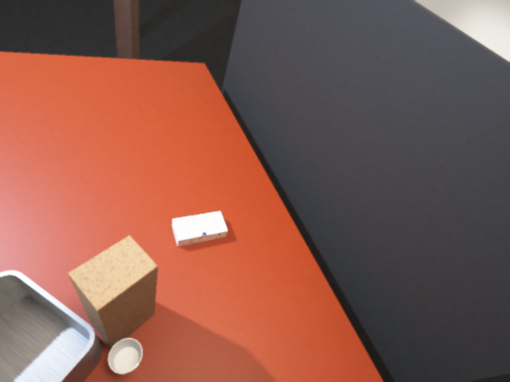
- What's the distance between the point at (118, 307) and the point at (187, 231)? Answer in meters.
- 0.250 metres
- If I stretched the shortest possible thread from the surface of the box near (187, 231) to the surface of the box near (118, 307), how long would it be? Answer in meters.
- 0.114 metres
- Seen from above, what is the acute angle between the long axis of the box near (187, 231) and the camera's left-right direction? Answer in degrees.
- 22°
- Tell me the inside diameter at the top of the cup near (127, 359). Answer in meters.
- 0.044 metres
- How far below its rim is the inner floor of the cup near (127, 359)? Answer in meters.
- 0.034 metres
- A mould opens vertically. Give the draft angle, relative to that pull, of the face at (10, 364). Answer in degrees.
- 90°
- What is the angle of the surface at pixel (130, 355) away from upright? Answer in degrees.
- 90°
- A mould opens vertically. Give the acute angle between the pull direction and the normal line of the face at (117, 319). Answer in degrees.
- 90°
